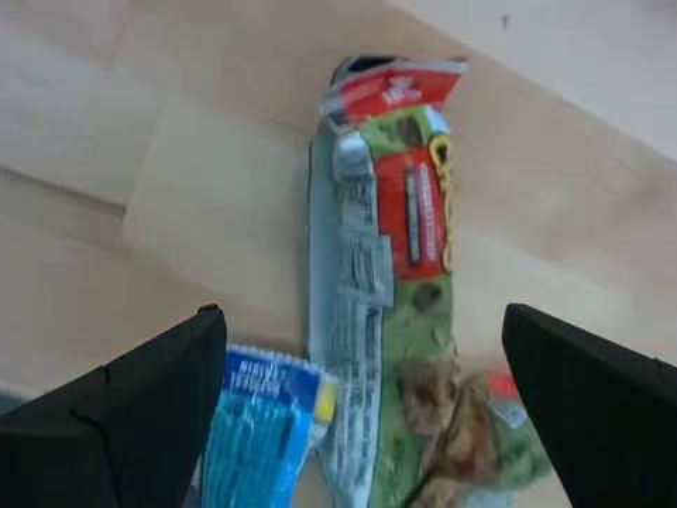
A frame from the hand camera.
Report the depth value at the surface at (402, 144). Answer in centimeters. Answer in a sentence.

The depth of the surface at (402, 144) is 10.7 cm.

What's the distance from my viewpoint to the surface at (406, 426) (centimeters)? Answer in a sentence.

Seen from the camera, the surface at (406, 426) lies at a depth of 12.9 cm.

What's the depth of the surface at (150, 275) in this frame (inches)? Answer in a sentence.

The z-distance from the camera to the surface at (150, 275) is 4.9 in.

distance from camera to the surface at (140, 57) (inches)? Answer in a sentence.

The estimated depth of the surface at (140, 57) from the camera is 4.4 in.

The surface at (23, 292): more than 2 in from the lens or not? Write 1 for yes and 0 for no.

1

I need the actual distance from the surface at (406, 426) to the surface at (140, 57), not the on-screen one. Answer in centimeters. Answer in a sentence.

The real-world distance between the surface at (406, 426) and the surface at (140, 57) is approximately 11.9 cm.

